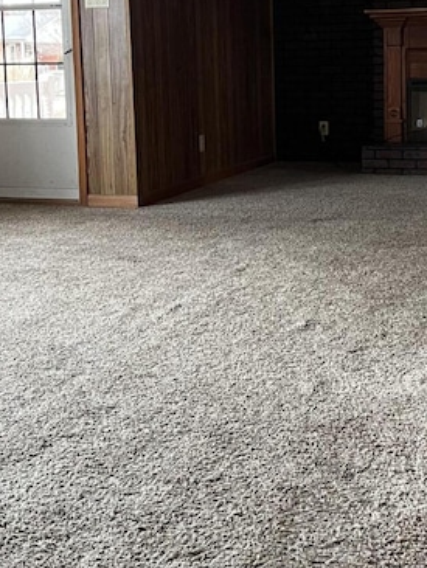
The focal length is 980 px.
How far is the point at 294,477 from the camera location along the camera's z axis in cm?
202

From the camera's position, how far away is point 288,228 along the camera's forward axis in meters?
4.77

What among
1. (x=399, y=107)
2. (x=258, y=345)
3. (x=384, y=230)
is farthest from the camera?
(x=399, y=107)

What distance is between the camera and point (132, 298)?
3.50 metres

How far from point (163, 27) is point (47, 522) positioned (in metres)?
4.54

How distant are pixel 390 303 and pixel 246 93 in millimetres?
4383

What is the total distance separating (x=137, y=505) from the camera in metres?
1.92

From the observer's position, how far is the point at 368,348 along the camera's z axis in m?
2.82

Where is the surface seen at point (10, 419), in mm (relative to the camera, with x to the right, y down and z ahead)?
(-473, 312, 2392)

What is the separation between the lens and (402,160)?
700cm

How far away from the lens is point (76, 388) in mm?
2590

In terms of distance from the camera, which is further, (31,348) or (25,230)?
(25,230)

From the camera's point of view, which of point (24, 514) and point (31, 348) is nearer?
point (24, 514)

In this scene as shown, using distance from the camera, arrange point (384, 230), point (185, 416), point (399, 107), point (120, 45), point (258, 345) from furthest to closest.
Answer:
point (399, 107) > point (120, 45) > point (384, 230) > point (258, 345) > point (185, 416)

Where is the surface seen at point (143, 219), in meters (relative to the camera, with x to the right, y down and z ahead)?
(-0.37, -0.35, 5.26)

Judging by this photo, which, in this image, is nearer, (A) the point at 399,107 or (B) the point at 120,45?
(B) the point at 120,45

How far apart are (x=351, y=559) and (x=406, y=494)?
0.28 m

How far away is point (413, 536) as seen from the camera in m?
1.76

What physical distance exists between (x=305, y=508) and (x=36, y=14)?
15.1 feet

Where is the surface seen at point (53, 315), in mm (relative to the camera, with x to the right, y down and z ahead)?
(-524, 99, 3319)

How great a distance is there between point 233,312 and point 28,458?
121cm

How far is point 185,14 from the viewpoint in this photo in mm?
6245

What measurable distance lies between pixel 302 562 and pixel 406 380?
0.95 metres
